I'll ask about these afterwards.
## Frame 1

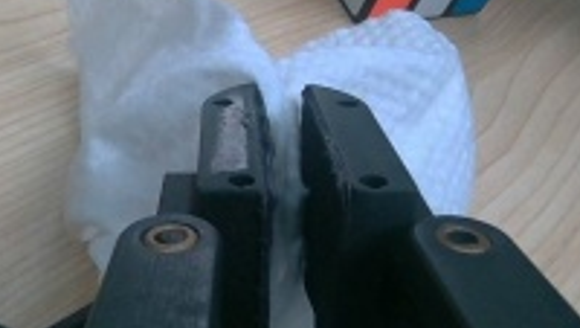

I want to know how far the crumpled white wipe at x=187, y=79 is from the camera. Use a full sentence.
The crumpled white wipe at x=187, y=79 is at a depth of 10.6 centimeters.
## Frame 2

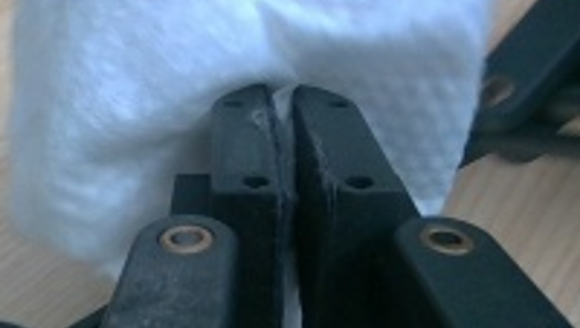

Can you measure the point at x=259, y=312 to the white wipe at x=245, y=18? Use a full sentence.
The straight-line distance between the point at x=259, y=312 and the white wipe at x=245, y=18 is 4.5 centimeters.
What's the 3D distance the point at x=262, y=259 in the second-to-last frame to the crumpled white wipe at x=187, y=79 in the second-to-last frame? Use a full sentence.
The point at x=262, y=259 in the second-to-last frame and the crumpled white wipe at x=187, y=79 in the second-to-last frame sit about 4.1 centimeters from each other.
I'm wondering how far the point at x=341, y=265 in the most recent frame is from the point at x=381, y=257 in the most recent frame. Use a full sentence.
The Euclidean distance from the point at x=381, y=257 in the most recent frame to the point at x=341, y=265 in the most recent frame measures 0.5 centimeters.
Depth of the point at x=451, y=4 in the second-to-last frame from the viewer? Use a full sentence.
The point at x=451, y=4 in the second-to-last frame appears at a camera distance of 22.3 centimeters.
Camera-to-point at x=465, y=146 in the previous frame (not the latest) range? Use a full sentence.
The camera sees the point at x=465, y=146 in the previous frame (not the latest) at a depth of 14.5 centimeters.
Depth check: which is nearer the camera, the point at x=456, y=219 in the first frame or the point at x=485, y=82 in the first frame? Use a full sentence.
For the point at x=456, y=219 in the first frame versus the point at x=485, y=82 in the first frame, closer to the camera is the point at x=456, y=219 in the first frame.
